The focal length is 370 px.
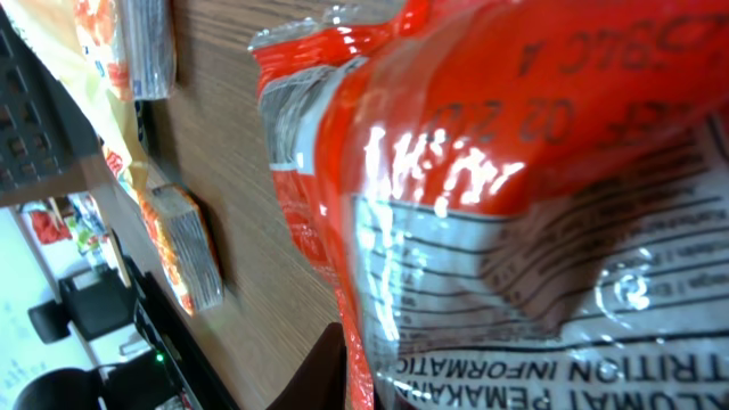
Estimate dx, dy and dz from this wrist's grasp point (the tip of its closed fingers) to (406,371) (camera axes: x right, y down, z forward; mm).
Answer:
(8, -8, -35)

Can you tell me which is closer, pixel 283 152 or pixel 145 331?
pixel 283 152

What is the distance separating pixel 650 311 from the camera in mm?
47

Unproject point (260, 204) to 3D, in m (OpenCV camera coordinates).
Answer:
(-0.046, 0.000, 0.168)

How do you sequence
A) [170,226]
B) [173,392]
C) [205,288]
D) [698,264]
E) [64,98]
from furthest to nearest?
[64,98], [173,392], [205,288], [170,226], [698,264]

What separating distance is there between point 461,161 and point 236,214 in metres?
0.166

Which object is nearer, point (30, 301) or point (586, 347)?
point (586, 347)

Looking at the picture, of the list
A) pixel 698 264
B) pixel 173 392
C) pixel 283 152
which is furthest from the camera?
pixel 173 392

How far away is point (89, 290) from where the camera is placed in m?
2.091

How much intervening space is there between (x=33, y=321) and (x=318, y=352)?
2.932 m

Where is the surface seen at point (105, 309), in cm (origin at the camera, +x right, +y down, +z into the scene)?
(-152.6, 62.8, 218.4)

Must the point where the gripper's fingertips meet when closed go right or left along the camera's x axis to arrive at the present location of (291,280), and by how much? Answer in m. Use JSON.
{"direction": "left", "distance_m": 0.032}

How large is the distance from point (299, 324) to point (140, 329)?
0.404 m

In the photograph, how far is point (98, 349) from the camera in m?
2.480

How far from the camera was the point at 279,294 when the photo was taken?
18.6cm

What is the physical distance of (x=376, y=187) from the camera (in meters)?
0.056

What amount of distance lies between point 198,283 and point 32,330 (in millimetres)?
2860

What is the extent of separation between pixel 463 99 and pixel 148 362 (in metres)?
0.462

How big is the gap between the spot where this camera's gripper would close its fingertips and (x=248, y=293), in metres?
0.143

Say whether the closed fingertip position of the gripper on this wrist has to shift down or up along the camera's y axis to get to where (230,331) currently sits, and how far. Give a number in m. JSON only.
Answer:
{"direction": "down", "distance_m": 0.064}

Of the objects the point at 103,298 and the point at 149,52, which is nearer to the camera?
the point at 149,52

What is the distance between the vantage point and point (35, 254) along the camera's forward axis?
2.082 m

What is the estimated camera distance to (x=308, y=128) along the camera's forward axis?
6.9cm

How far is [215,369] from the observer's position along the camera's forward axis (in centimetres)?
38.4

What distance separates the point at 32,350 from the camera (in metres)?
2.274

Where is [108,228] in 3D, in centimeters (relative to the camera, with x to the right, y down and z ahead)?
(-124.8, 12.0, 181.4)

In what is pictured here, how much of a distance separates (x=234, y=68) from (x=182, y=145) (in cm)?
9.6
